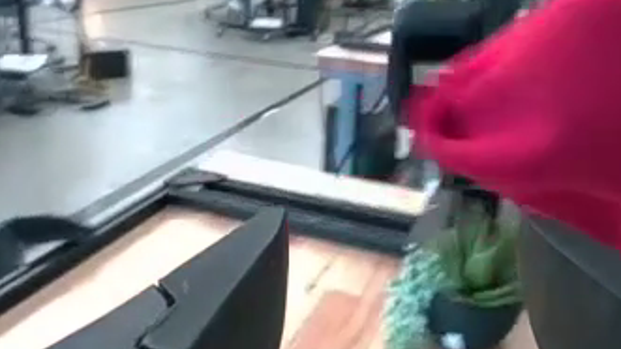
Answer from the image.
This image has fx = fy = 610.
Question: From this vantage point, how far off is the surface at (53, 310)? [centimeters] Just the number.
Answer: 58.8

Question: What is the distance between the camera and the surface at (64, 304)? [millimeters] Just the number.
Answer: 595

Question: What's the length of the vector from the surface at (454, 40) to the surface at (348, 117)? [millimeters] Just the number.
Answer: 1761

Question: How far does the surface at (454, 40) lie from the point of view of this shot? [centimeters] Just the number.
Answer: 25.4

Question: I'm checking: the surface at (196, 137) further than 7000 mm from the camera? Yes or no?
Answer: No

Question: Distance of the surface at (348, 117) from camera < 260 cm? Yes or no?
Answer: Yes

